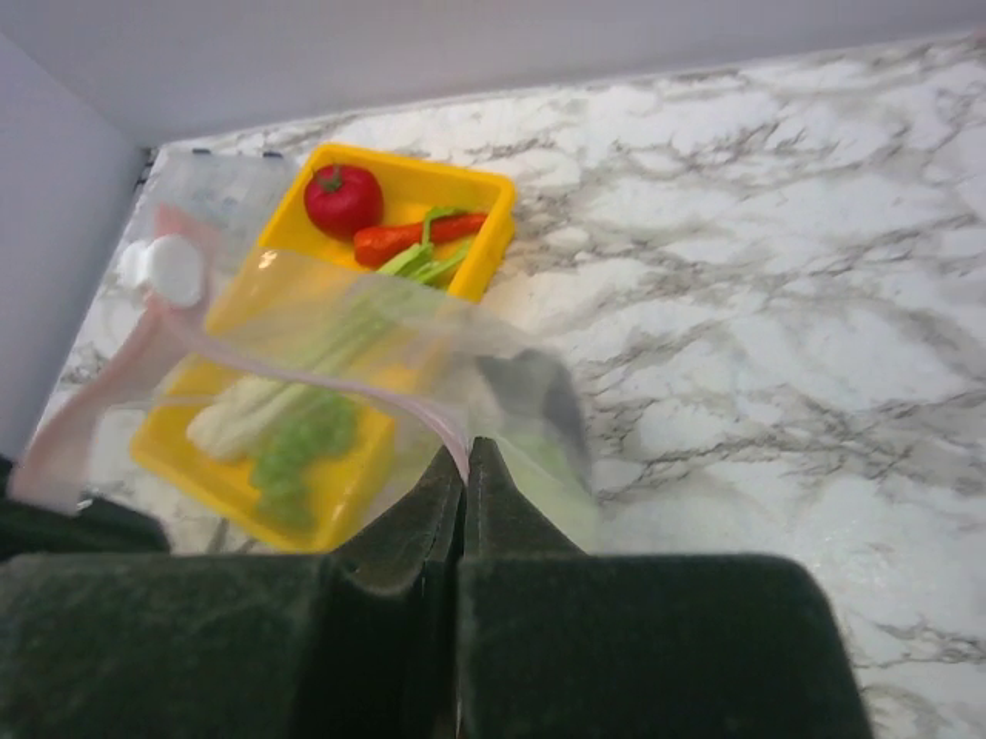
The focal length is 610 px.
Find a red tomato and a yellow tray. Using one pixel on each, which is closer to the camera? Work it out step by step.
Red tomato: pixel (344, 199), depth ≈ 59.8 cm
Yellow tray: pixel (344, 484), depth ≈ 51.8 cm
Depths: 51.8 < 59.8
Answer: yellow tray
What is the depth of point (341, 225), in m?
0.608
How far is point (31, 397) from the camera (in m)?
0.746
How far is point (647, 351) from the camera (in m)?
0.506
